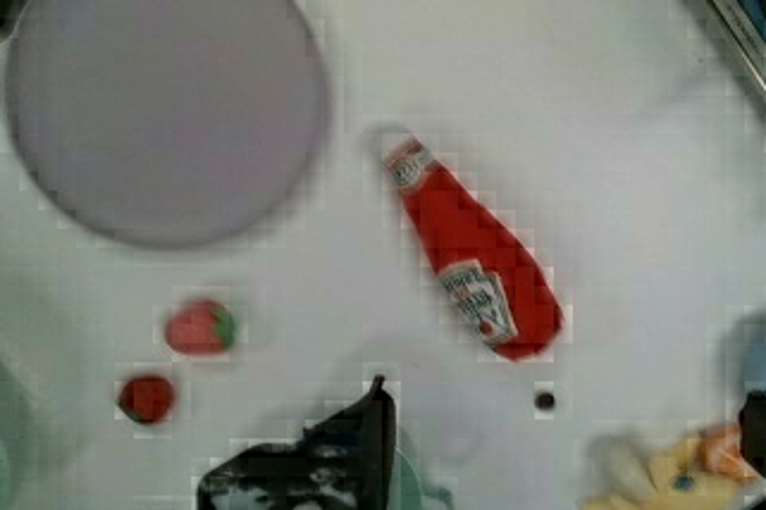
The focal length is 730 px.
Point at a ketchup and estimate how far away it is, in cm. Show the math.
Position in the image: (485, 268)
Edge pixels: (403, 145), (541, 351)
Span in pixels = √((541 - 403)² + (351 - 145)²) = 248 px
True span ≈ 17.1 cm
Distance = focal length · true span / span in pixels = 730 · 17.1 / 248 = 50.3 cm
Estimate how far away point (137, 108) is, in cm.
48.1
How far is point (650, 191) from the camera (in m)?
0.54
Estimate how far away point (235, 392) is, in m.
0.53
